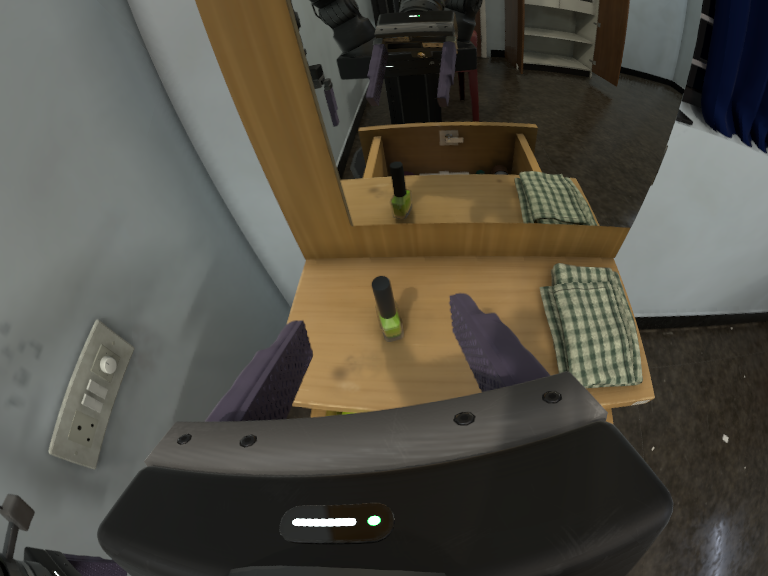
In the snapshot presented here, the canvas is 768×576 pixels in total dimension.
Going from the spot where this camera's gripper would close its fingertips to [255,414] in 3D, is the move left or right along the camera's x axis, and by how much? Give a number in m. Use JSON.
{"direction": "left", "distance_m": 0.043}

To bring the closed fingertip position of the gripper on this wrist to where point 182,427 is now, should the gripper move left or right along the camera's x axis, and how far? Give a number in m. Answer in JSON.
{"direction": "left", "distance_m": 0.054}

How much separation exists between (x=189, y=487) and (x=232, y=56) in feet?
0.940

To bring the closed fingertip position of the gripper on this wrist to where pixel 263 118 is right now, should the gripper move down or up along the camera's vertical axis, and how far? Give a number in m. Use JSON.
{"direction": "up", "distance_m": 0.174}

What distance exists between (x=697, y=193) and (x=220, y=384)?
122.6cm

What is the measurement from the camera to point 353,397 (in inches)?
11.64

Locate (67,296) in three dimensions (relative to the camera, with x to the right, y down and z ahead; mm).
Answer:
(-465, 12, 311)

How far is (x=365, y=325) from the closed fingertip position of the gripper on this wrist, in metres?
0.159

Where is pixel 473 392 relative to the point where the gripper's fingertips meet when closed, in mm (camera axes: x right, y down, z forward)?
(86, 75, 97)

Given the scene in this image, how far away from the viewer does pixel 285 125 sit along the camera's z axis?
9.98 inches

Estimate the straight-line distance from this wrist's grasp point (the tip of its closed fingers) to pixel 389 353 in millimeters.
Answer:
141

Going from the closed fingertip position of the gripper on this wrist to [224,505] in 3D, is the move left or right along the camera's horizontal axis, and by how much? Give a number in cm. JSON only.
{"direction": "left", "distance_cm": 2.7}

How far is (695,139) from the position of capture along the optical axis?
0.377m

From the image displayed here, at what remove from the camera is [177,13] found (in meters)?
0.326

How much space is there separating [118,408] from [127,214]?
13.14 inches

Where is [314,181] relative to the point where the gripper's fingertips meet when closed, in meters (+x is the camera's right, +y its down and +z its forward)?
(-0.066, -0.129, 0.121)

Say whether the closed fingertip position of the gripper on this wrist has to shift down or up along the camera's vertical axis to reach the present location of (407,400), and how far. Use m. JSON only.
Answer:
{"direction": "down", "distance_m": 0.082}

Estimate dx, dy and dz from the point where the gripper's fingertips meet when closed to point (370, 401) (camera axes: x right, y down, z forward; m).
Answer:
(-0.010, 0.084, 0.107)

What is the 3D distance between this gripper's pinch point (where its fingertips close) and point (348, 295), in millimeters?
188

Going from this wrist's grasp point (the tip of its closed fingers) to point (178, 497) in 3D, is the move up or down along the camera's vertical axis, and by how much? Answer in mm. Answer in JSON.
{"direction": "down", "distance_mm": 21}
